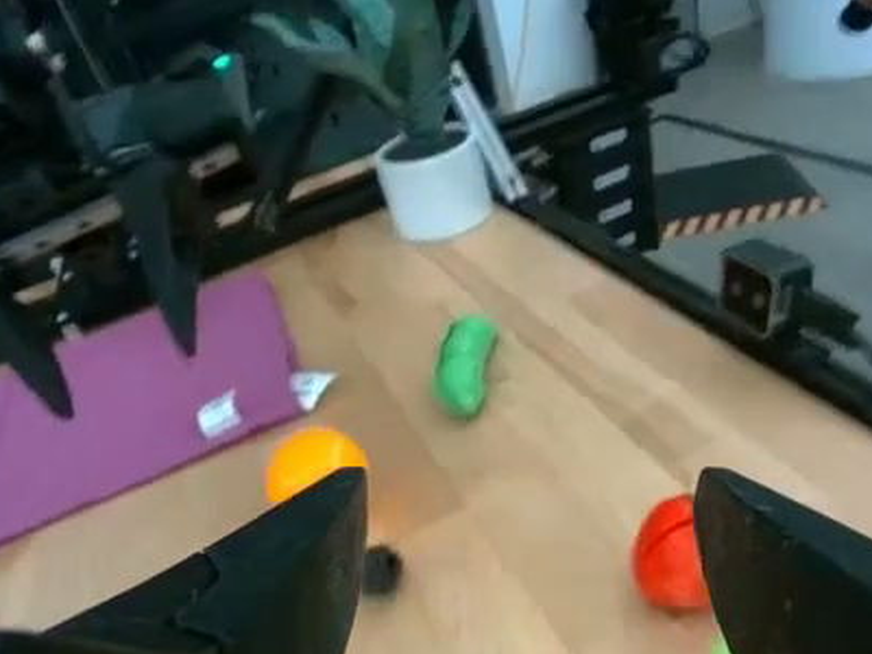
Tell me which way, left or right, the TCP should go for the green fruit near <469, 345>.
left

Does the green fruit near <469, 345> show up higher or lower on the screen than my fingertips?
higher

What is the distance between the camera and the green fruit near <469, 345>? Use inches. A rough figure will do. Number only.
18

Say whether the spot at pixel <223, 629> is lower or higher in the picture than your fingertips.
lower

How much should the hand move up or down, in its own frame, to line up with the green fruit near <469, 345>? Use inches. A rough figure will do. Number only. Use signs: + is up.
-3

